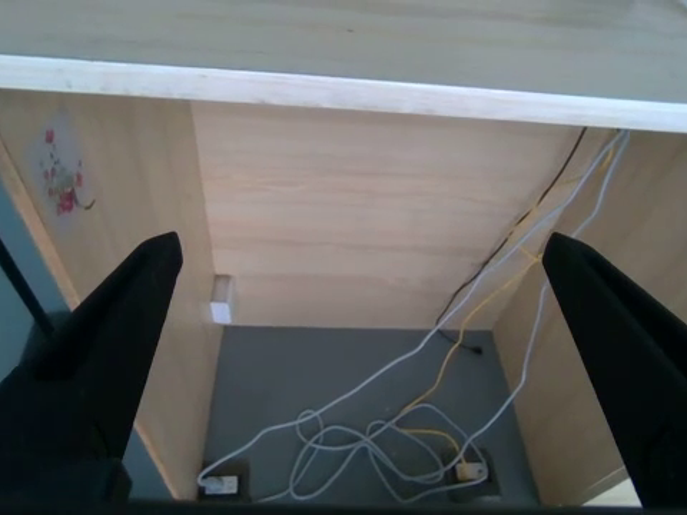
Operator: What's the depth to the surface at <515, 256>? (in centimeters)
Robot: 109.6 cm
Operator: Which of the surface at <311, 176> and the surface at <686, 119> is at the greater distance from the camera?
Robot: the surface at <311, 176>
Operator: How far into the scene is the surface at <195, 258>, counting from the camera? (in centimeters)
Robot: 86.9 cm
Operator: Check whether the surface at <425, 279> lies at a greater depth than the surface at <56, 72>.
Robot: yes
